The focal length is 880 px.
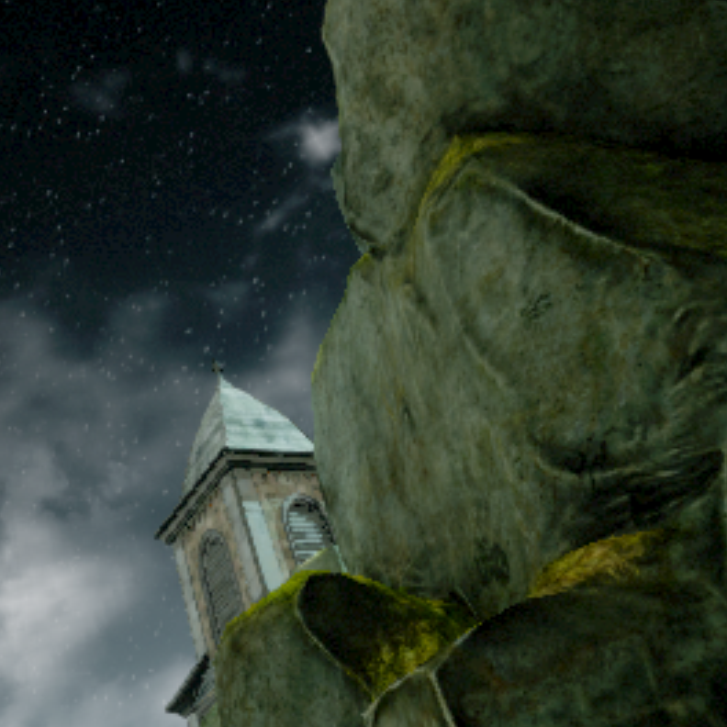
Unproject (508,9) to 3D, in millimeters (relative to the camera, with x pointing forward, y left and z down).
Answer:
(5123, -849, -2124)

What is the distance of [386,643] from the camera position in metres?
4.56

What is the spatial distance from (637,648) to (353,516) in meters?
3.77

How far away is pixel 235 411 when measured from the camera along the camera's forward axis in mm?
34090

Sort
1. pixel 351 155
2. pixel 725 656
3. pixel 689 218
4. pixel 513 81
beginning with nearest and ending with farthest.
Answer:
pixel 725 656
pixel 689 218
pixel 513 81
pixel 351 155

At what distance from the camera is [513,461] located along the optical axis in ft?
13.5

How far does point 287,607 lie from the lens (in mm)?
4840

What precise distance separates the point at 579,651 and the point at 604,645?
0.08 metres

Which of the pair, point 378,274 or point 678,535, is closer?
point 678,535

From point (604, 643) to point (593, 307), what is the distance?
131 cm

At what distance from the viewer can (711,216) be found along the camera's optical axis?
12.5ft

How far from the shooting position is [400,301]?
18.2ft

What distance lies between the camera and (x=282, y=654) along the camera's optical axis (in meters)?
4.78

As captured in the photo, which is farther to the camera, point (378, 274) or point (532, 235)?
point (378, 274)

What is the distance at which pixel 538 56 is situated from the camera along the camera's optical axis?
5.00m

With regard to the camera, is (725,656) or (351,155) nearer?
(725,656)

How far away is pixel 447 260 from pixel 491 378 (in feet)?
2.53

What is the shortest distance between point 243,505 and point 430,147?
25755 mm

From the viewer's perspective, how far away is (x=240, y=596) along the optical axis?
29.7m

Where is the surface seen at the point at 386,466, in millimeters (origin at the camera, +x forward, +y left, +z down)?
(6055, -116, 635)

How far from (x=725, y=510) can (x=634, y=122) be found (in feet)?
7.42

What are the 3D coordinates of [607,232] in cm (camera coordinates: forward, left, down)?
(381, -100, -58)

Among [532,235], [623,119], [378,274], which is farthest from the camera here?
[378,274]
